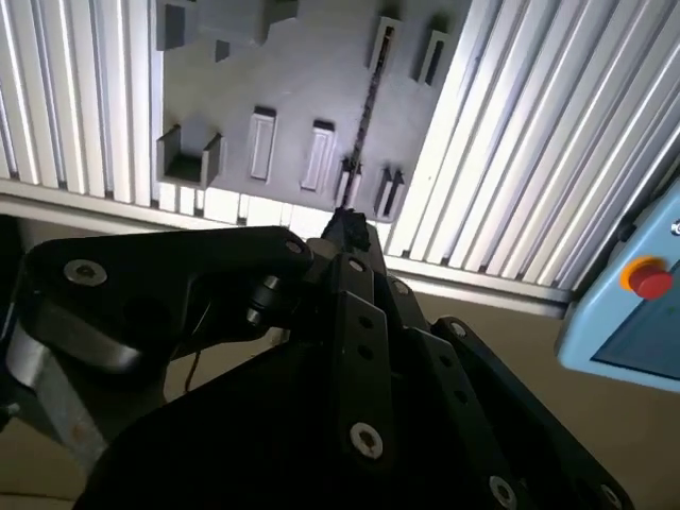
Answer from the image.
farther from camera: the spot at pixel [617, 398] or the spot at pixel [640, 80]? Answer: The spot at pixel [617, 398]
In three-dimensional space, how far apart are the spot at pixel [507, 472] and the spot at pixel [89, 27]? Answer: About 37.3 centimeters
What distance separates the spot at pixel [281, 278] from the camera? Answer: About 10.3 centimeters
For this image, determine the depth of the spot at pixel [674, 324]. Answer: About 40.3 centimeters
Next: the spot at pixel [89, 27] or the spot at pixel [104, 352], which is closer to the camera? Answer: The spot at pixel [104, 352]
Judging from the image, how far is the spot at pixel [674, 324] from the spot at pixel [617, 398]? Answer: About 17.1 centimeters
